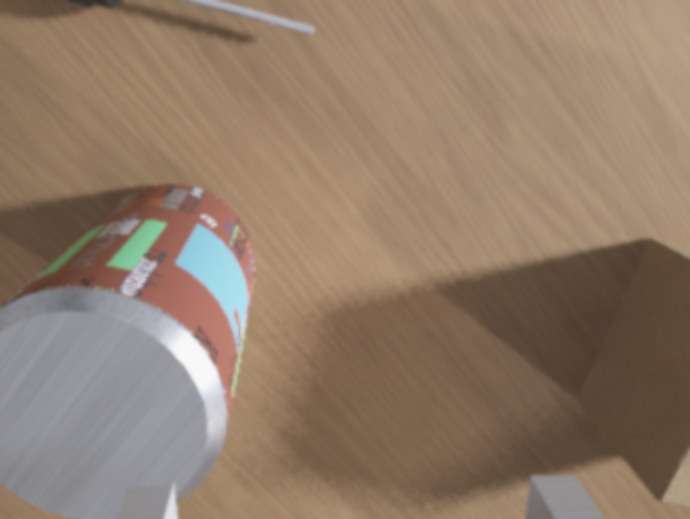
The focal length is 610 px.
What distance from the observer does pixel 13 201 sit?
0.243 meters

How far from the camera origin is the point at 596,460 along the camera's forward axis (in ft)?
1.001

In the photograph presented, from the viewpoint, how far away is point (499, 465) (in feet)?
0.991

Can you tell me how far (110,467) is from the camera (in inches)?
5.71

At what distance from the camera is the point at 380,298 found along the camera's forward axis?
0.269 metres

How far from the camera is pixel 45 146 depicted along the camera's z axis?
23.7 cm

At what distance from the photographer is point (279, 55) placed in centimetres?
23.4
